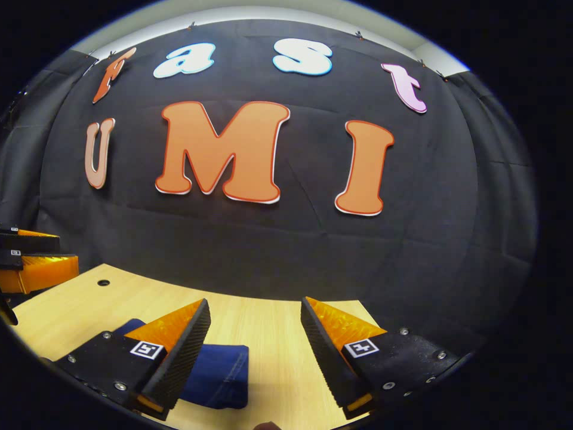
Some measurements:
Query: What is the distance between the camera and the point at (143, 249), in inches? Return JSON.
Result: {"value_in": 22}
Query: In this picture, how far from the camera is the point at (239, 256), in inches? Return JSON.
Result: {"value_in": 24}
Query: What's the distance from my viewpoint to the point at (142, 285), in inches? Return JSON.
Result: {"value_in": 22}
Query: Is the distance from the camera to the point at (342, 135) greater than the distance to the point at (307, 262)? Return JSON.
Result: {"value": false}
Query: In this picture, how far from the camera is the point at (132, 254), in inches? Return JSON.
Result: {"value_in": 22}
